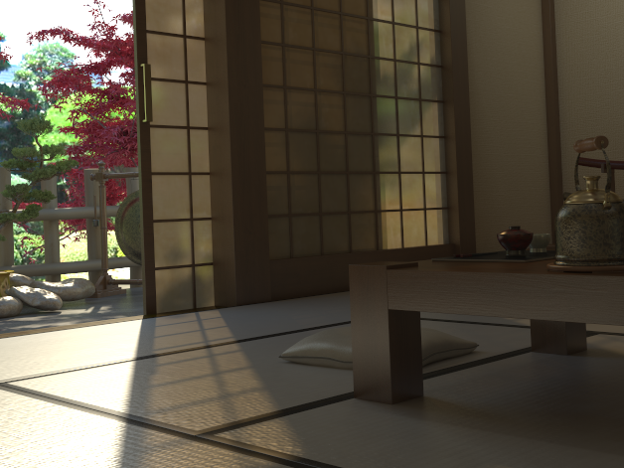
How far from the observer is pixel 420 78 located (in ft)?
19.8

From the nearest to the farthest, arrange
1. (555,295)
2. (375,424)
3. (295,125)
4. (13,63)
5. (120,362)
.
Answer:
1. (555,295)
2. (375,424)
3. (120,362)
4. (295,125)
5. (13,63)

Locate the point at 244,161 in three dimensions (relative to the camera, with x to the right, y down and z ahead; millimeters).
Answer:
(-366, -396, 4782)

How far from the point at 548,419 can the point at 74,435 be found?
3.57ft

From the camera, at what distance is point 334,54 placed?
17.8 ft

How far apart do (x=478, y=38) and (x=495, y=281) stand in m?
4.82

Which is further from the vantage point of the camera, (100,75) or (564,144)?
(100,75)

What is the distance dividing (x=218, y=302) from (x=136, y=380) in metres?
2.14

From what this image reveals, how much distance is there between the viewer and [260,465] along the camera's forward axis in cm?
176

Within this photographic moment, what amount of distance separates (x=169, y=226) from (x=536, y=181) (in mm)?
3483

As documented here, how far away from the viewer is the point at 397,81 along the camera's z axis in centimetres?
586

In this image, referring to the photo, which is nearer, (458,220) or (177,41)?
(177,41)

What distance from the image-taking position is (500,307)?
6.58ft

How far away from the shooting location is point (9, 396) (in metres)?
2.52

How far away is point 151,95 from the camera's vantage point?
4.53m

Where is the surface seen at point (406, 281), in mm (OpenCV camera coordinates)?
(234, 117, 2191)

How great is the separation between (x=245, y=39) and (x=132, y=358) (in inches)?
89.4

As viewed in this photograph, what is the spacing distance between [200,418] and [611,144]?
5.48 metres

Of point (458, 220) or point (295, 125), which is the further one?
point (458, 220)

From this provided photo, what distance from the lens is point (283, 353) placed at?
292 cm

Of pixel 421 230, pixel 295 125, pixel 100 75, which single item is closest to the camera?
pixel 295 125

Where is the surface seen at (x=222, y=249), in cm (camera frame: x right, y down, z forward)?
(-49, 9, 480)

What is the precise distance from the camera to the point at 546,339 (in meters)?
2.91
